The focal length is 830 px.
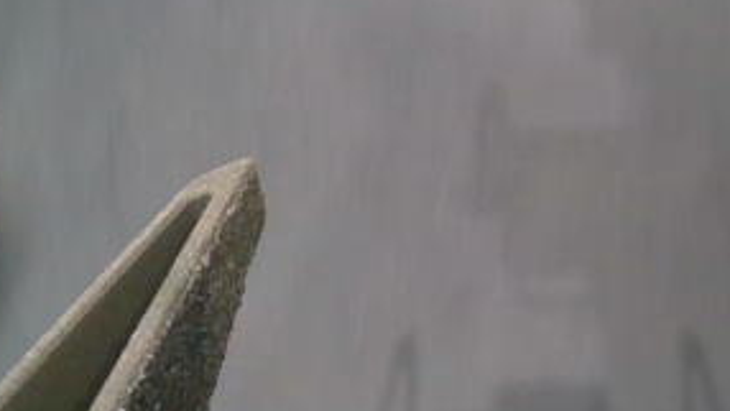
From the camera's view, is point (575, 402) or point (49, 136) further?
point (49, 136)

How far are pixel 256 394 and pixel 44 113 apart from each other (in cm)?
14.3

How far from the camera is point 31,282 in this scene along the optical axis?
0.344 meters

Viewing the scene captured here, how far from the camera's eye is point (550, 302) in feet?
0.998

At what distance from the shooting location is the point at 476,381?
30.4cm

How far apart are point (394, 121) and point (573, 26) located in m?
0.081

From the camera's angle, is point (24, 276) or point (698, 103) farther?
point (24, 276)

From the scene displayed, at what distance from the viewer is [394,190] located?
324mm

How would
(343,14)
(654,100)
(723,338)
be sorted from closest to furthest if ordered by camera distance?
(723,338), (654,100), (343,14)

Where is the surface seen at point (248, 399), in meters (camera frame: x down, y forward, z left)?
(0.073, 0.319, 0.042)

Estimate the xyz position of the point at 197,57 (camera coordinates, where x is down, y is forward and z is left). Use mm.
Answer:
(-59, 351, 65)

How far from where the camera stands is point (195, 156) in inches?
13.45

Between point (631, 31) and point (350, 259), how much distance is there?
5.60 inches

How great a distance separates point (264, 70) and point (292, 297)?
0.303ft

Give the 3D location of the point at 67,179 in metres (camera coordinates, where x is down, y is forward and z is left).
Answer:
(-0.010, 0.350, 0.114)

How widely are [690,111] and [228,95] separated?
0.183 metres

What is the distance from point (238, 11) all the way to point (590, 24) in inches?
5.62

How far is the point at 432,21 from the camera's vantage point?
335mm

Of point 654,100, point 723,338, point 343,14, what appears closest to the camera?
point 723,338

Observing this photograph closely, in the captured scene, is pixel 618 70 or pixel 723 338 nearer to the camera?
pixel 723 338

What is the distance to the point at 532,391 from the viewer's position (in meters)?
0.299

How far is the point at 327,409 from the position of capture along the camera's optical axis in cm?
31.2

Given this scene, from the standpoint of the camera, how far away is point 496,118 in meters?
0.322
